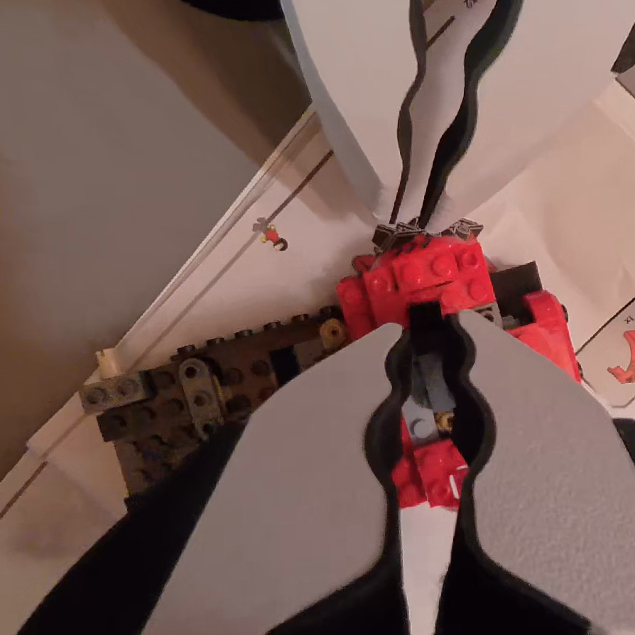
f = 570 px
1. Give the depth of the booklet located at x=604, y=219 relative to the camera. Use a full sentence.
The estimated depth of the booklet located at x=604, y=219 from the camera is 15.8 cm.
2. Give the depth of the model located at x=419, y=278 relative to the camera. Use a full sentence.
The estimated depth of the model located at x=419, y=278 from the camera is 14.4 cm.
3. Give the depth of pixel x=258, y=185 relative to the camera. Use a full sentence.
The estimated depth of pixel x=258, y=185 from the camera is 17.6 cm.
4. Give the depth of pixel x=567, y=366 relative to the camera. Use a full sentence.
The estimated depth of pixel x=567, y=366 from the camera is 13.9 cm.
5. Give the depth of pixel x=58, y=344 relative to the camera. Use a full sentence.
The estimated depth of pixel x=58, y=344 from the camera is 18.7 cm.
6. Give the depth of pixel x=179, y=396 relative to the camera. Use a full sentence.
The estimated depth of pixel x=179, y=396 from the camera is 17.0 cm.
